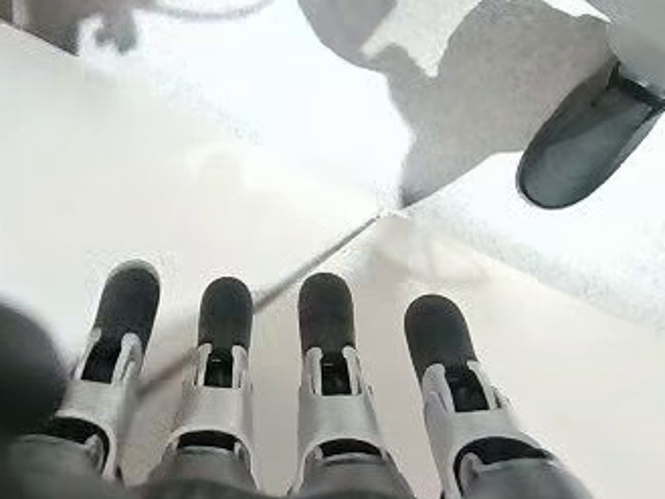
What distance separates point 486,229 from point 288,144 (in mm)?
196

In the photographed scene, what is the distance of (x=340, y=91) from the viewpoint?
57.5 cm

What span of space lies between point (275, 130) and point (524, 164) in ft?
0.719

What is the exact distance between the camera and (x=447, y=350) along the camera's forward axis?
11.1cm

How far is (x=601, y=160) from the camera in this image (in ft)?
1.712

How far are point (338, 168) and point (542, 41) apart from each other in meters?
0.188

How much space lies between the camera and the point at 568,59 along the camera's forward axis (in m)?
0.541

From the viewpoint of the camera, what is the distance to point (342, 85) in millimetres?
574

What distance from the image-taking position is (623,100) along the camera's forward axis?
506 millimetres

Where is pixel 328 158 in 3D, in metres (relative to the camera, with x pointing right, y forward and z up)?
(-0.006, 0.584, 0.085)

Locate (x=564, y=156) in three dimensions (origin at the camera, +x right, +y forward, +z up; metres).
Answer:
(0.179, 0.525, 0.071)

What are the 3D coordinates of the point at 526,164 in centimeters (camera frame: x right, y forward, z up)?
(15.5, 54.2, 6.8)

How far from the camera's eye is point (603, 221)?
54.9 centimetres

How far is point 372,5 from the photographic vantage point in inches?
22.17

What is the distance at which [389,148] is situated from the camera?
0.573 meters

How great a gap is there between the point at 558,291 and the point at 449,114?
18.0cm

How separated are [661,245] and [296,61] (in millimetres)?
345
